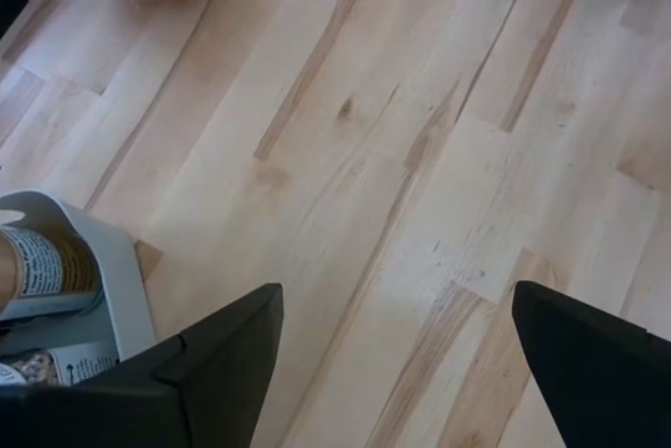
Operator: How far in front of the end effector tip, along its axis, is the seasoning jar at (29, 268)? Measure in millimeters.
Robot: Looks like 99mm.
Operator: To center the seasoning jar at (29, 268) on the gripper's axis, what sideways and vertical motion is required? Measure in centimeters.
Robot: It's 19.2cm to the left and 3.9cm down in the gripper's frame.
